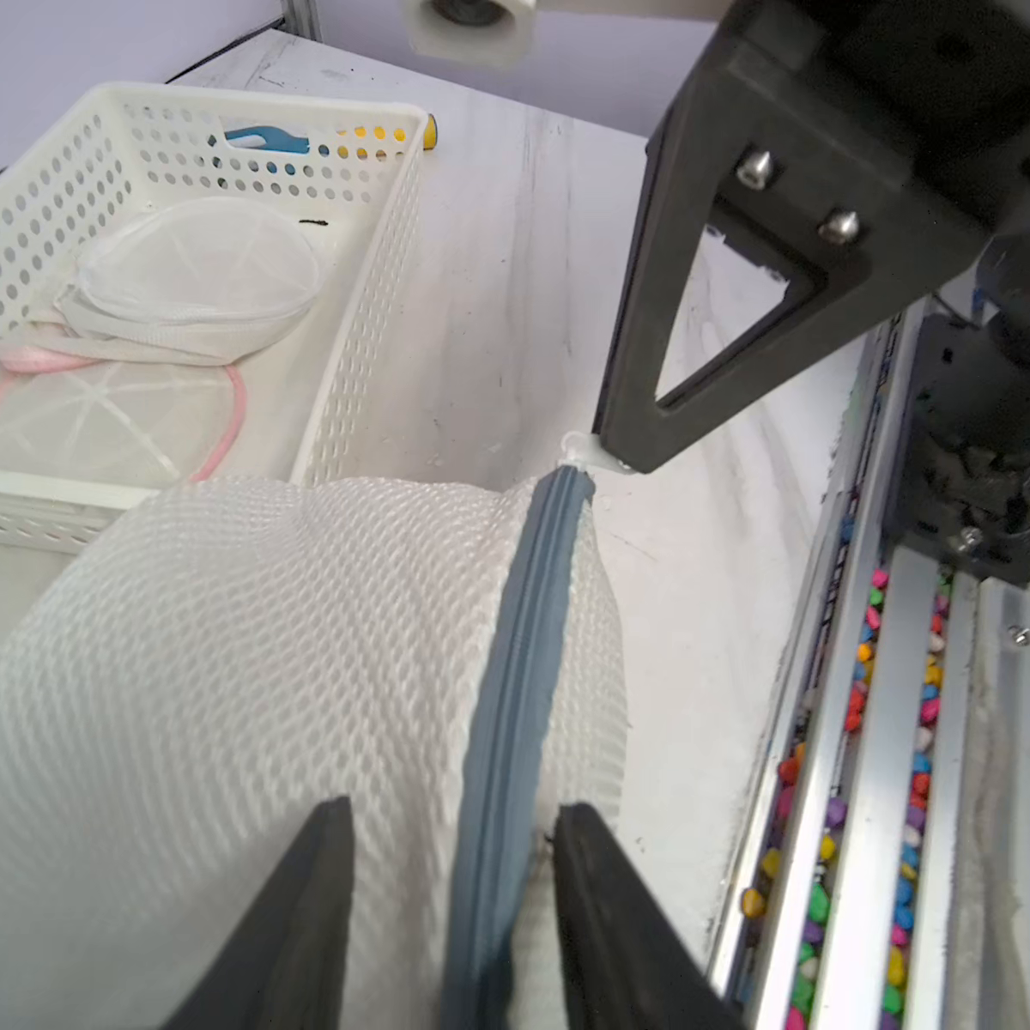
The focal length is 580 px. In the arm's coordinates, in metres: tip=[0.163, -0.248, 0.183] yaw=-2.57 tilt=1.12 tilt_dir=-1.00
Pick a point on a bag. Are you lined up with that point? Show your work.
Bag: at (288, 645)
Where the gripper would land, going straight down: (461, 834)
Error right in the image ≈ -0.036 m
Error up in the image ≈ 0.033 m
Image right, in the arm's axes = (cos(yaw), sin(yaw)) = (cos(-2.57), sin(-2.57)) = (-0.841, -0.541)
Image up, in the arm's axes = (-sin(yaw), cos(yaw)) = (0.541, -0.841)
Move = error right × image right + error up × image up = -0.036 × (-0.841, -0.541) + 0.033 × (0.541, -0.841) = (0.048, -0.008) m
New position = tip + move = (0.163, -0.248) + (0.048, -0.008) = (0.211, -0.256) m
Length of the move = √(0.048² + (-0.008)²) = 0.049 m
Lined up (within 0.02 m)? 0.049 ≥ 0.02, so no
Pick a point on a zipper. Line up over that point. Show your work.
Zipper: at (523, 667)
Where the gripper would land, going straight down: (461, 834)
Error right in the image ≈ 0.010 m
Error up in the image ≈ 0.021 m
Image right, in the arm's axes = (cos(yaw), sin(yaw)) = (cos(-2.57), sin(-2.57)) = (-0.841, -0.541)
Image up, in the arm's axes = (-sin(yaw), cos(yaw)) = (0.541, -0.841)
Move = error right × image right + error up × image up = 0.010 × (-0.841, -0.541) + 0.021 × (0.541, -0.841) = (0.003, -0.023) m
New position = tip + move = (0.163, -0.248) + (0.003, -0.023) = (0.166, -0.271) m
Length of the move = √(0.003² + (-0.023)²) = 0.023 m
Lined up to begin with (within 0.02 m)? 0.023 ≥ 0.02, so no
